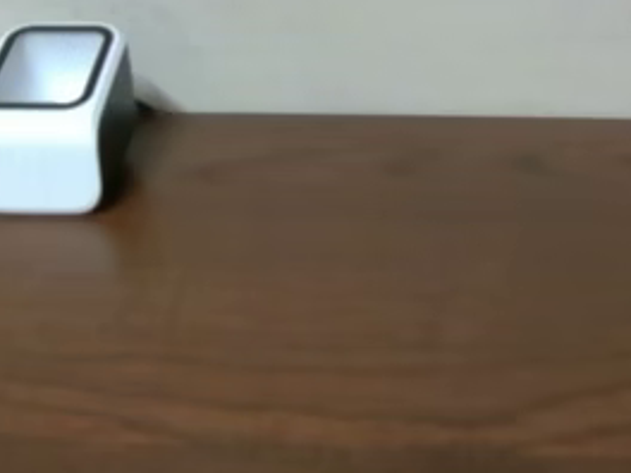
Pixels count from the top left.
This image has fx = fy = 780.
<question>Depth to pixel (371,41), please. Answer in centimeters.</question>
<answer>58 centimeters</answer>
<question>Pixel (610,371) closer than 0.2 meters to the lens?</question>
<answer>no</answer>
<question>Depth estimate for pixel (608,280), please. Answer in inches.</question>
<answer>16 inches</answer>
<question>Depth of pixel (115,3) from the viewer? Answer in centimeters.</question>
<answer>58 centimeters</answer>
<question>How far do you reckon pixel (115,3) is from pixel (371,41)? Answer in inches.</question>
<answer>8 inches</answer>
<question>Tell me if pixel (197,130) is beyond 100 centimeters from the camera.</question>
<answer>no</answer>
